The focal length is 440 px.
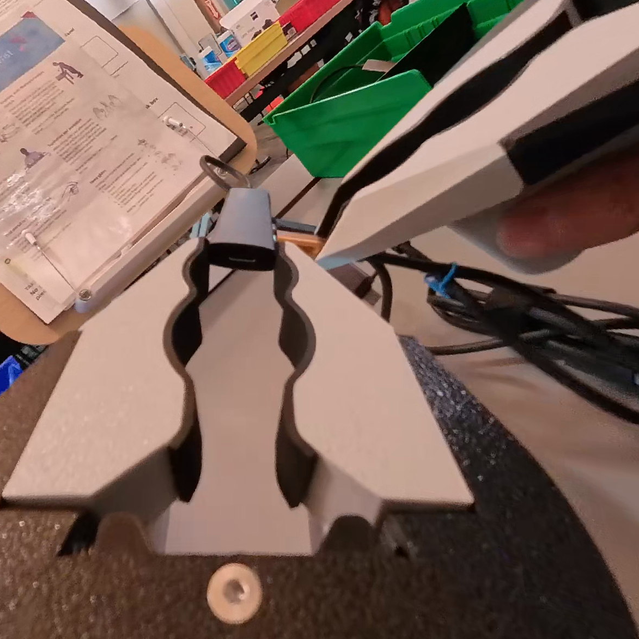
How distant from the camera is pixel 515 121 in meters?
0.113

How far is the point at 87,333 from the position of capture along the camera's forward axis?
0.087 m

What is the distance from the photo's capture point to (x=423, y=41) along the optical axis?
18.57 inches

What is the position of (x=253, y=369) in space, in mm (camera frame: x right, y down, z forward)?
(-58, 38, 348)

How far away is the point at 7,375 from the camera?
380 mm

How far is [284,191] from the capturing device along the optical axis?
2.044ft

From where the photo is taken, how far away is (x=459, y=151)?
120 millimetres

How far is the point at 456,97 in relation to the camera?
0.145 m

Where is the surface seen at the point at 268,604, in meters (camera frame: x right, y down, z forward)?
(-0.007, 0.032, 0.052)

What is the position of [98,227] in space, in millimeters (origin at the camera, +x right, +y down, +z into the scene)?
(-224, -94, 400)

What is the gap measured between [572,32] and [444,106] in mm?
35

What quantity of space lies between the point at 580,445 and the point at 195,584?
0.613 feet

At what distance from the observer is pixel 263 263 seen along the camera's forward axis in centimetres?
13.9

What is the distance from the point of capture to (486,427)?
8.3 centimetres
